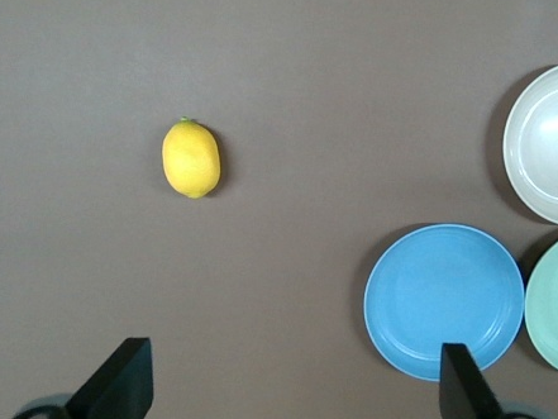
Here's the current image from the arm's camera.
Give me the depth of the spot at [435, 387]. about 24.7 in
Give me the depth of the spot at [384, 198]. about 23.4 in
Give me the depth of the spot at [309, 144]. about 23.2 in
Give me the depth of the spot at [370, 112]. about 22.8 in
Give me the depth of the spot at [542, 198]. about 22.4 in
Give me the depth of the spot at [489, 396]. about 4.6 in
